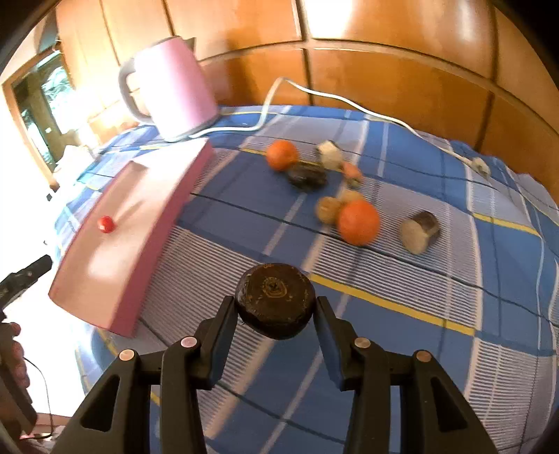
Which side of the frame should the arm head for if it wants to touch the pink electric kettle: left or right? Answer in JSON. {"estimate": "left"}
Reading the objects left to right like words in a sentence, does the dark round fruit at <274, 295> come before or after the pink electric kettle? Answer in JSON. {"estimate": "after"}
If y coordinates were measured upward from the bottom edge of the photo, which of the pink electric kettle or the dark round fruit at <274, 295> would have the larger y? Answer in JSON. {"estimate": "the pink electric kettle"}
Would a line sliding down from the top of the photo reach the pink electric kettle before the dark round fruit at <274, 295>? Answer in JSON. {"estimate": "yes"}
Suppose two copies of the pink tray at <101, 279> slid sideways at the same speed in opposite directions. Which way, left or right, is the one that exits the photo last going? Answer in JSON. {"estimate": "right"}
